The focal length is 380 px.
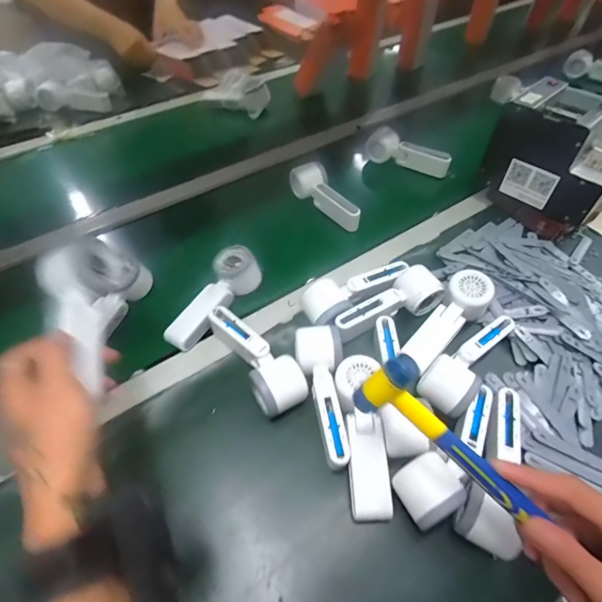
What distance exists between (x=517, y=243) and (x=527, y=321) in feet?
0.529

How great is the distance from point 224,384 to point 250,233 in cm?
27.0

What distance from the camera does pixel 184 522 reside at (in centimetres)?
39.7

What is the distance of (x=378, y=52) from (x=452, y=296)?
2.714 ft

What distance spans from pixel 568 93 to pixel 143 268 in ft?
2.329

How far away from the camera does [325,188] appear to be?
26.04 inches

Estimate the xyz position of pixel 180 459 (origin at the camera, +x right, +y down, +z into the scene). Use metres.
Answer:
(-0.135, 0.178, 0.433)

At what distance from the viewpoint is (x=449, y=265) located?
0.595 m

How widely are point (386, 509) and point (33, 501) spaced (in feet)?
0.997

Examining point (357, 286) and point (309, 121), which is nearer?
point (357, 286)

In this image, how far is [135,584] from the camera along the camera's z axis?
24.6cm

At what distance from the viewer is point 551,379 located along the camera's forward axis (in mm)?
468

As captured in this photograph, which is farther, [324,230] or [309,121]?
[309,121]

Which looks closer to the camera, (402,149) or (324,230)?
(324,230)

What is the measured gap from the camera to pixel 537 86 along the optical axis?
589mm

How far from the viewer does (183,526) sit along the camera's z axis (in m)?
0.394

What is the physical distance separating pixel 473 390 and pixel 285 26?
1.282m

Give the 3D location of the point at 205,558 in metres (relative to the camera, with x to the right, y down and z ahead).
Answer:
(-0.094, 0.254, 0.378)

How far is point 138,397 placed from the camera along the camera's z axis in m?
0.463

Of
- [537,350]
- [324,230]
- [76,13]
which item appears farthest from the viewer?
[76,13]

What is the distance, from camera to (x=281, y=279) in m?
0.647

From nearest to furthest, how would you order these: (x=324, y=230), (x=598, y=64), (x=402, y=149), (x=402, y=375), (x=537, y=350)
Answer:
(x=402, y=375) → (x=537, y=350) → (x=324, y=230) → (x=402, y=149) → (x=598, y=64)

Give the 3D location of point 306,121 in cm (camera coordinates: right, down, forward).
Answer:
(1.5, -48.6, 104.0)
